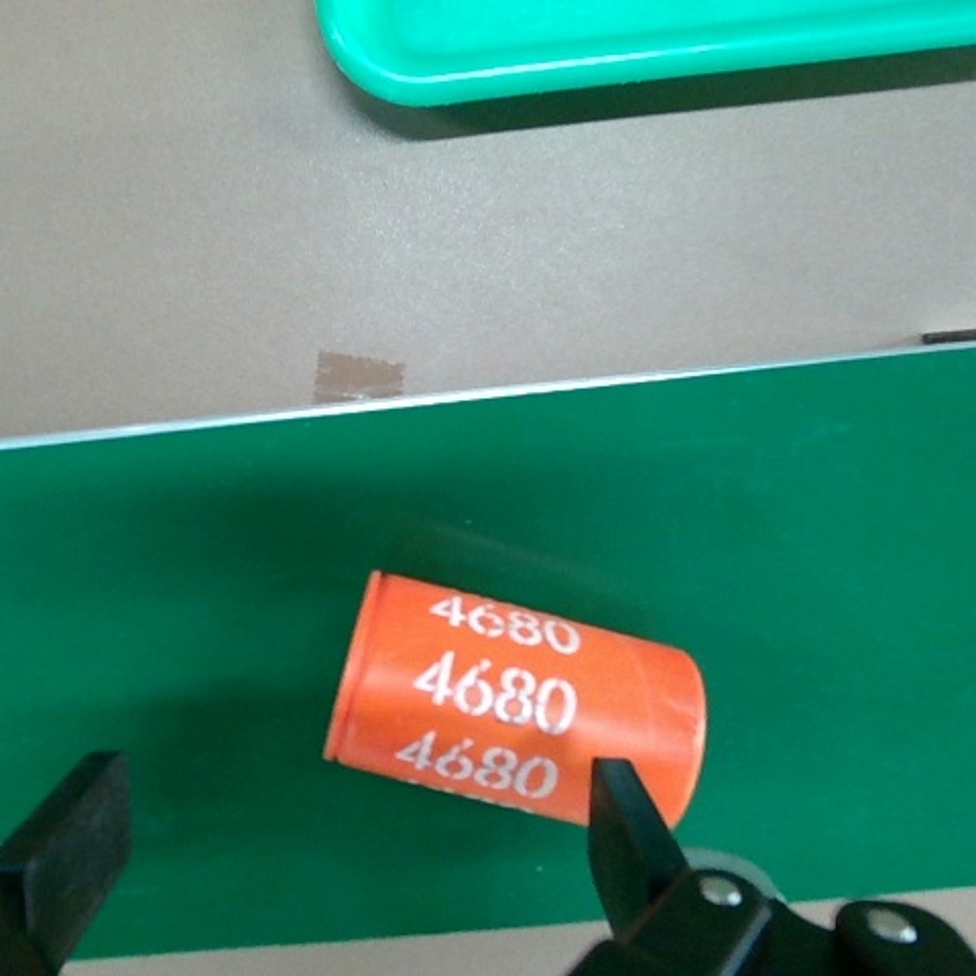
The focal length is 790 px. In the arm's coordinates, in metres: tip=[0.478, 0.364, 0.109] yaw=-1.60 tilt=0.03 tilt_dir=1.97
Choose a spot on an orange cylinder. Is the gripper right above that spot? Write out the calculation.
Orange cylinder: pixel (474, 696)
Spot straight below the gripper: (367, 772)
Gap right in the picture: about 0.023 m
Gap up in the picture: about 0.017 m
Picture right, in the arm's axes = (cos(yaw), sin(yaw)) = (cos(-1.60), sin(-1.60)) = (-0.029, -1.000)
Picture up, in the arm's axes = (-sin(yaw), cos(yaw)) = (1.000, -0.029)
Move = gap right * picture right + gap up * picture up = 0.023 * (-0.029, -1.000) + 0.017 * (1.000, -0.029) = (0.016, -0.023) m
New position = tip + move = (0.478, 0.364) + (0.016, -0.023) = (0.494, 0.341) m
Distance to move = sqrt(0.016^2 + (-0.023)^2) = 0.028 m
Lined up (within 0.02 m)? 0.028 >= 0.02, so no
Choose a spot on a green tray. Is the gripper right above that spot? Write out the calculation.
Green tray: pixel (419, 51)
Spot straight below the gripper: (367, 772)
Gap right in the picture: about 0.012 m
Gap up in the picture: about 0.183 m
Picture right, in the arm's axes = (cos(yaw), sin(yaw)) = (cos(-1.60), sin(-1.60)) = (-0.029, -1.000)
Picture up, in the arm's axes = (-sin(yaw), cos(yaw)) = (1.000, -0.029)
Move = gap right * picture right + gap up * picture up = 0.012 * (-0.029, -1.000) + 0.183 * (1.000, -0.029) = (0.183, -0.017) m
New position = tip + move = (0.478, 0.364) + (0.183, -0.017) = (0.661, 0.347) m
Distance to move = sqrt(0.183^2 + (-0.017)^2) = 0.184 m
Lined up (within 0.02 m)? 0.184 >= 0.02, so no
